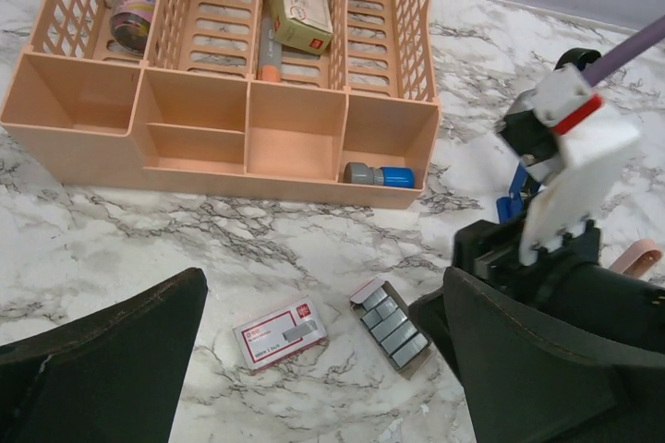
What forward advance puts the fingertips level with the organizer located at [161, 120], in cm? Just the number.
21.8
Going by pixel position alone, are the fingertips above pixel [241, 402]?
yes
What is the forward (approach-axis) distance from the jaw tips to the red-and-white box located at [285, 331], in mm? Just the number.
62
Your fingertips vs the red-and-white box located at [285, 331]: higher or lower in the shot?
higher
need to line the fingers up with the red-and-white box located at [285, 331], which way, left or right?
left
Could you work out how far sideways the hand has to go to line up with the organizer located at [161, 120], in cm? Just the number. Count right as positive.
-15.2
